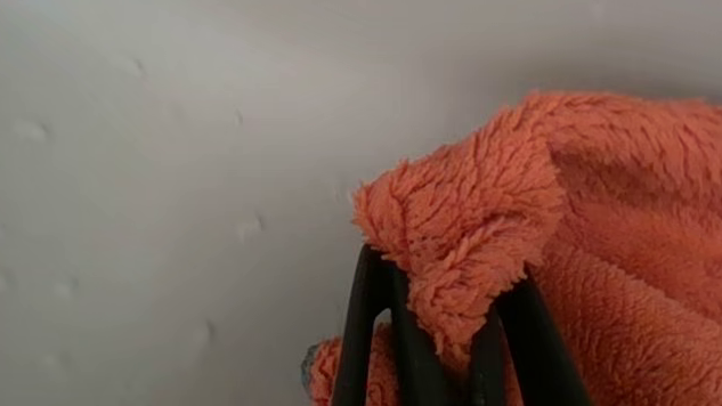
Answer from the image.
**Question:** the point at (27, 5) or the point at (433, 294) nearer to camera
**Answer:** The point at (433, 294) is the nearer one.

